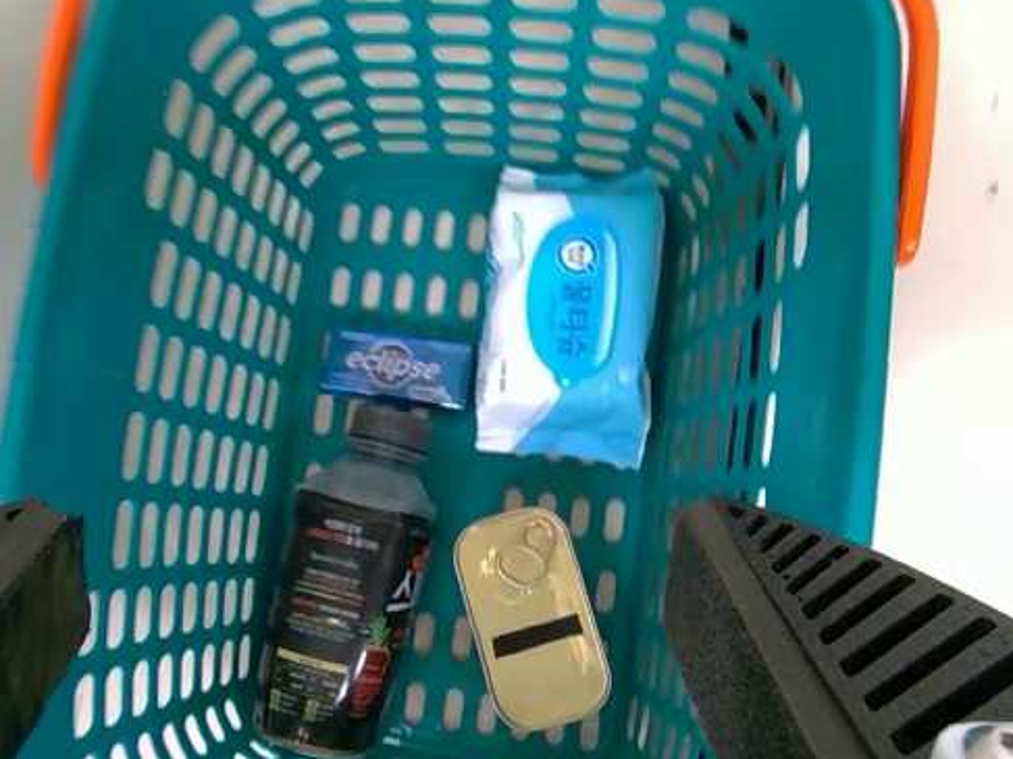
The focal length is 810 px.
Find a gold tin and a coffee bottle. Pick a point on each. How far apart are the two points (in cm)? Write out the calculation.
Gold tin: at (533, 618), depth ~ 38.0 cm
Coffee bottle: at (346, 618), depth ~ 36.8 cm
Difference across the image ~ 8.6 cm
Depth difference = 38.0 - 36.8 = 1.2 cm
Distance = sqrt(difference across the image**2 + depth difference**2) = sqrt(8.6**2 + 1.2**2) = 8.7 cm
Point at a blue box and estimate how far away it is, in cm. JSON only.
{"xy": [398, 369], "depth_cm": 42.1}
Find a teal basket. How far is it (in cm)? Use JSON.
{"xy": [69, 379], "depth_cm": 26.2}
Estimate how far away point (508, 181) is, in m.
0.416
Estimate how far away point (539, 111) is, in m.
0.382
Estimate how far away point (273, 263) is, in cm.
39.9
